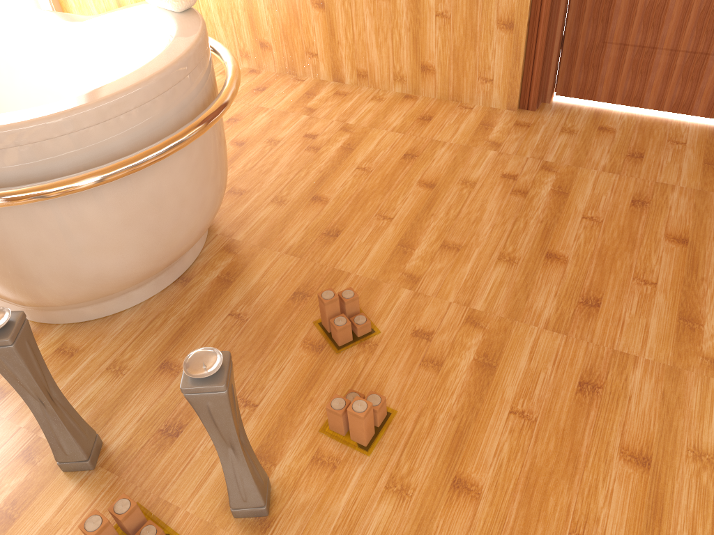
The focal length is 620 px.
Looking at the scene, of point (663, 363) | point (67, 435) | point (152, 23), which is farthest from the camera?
point (152, 23)

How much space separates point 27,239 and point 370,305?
90 centimetres

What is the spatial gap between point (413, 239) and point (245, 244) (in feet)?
1.82

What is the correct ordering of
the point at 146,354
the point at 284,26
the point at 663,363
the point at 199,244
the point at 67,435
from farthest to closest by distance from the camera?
the point at 284,26, the point at 199,244, the point at 146,354, the point at 663,363, the point at 67,435

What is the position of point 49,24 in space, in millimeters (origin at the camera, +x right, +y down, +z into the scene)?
(-1018, -806, 2045)

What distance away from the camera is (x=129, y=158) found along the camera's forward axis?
1.38 m

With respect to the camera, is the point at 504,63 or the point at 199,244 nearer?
the point at 199,244

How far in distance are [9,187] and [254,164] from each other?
1.17 meters

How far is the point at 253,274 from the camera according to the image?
76.0 inches

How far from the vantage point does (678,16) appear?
2246 millimetres

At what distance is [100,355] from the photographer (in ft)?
5.64

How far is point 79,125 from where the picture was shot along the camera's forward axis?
4.38ft

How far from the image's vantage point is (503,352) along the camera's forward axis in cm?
163

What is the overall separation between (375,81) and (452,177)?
31.6 inches

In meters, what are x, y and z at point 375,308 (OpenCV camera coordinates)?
(0.05, 0.12, 1.79)

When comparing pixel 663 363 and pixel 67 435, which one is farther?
pixel 663 363

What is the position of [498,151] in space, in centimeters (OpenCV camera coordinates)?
(54, -44, 237)

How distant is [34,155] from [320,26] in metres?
1.74

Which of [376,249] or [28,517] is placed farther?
[376,249]

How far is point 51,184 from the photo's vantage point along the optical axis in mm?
1323

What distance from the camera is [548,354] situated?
63.7 inches

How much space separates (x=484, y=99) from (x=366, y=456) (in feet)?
5.70

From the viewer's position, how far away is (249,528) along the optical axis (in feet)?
4.33
